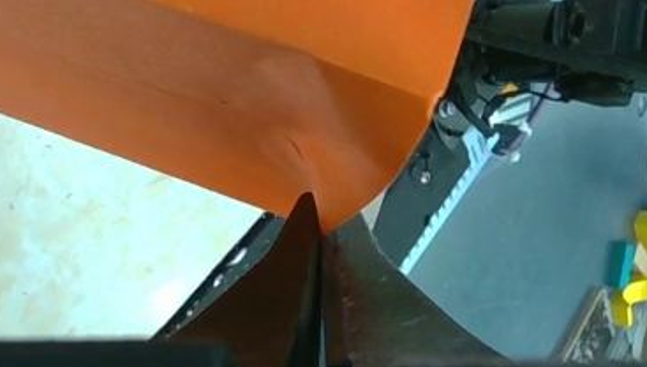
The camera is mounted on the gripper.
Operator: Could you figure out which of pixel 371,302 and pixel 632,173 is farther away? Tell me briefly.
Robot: When pixel 371,302 and pixel 632,173 are compared by camera distance, the farther is pixel 632,173.
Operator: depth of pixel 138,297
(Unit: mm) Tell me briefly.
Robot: The camera is separated from pixel 138,297 by 396 millimetres.
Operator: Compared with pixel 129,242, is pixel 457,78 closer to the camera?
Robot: no
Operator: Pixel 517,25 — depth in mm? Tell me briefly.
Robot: From where the picture was taken, pixel 517,25 is about 562 millimetres away.
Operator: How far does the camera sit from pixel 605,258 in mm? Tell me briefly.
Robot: Relative to the camera, pixel 605,258 sits at a depth of 847 millimetres.
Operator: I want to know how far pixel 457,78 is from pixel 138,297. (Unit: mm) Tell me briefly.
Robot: As the crow flies, pixel 457,78 to pixel 138,297 is 294 millimetres.
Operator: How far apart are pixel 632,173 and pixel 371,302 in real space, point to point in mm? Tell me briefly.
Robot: Measured point to point, pixel 632,173 and pixel 371,302 are 863 millimetres apart.
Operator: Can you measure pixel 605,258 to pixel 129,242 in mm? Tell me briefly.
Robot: The vector from pixel 605,258 to pixel 129,242 has a length of 618 millimetres.
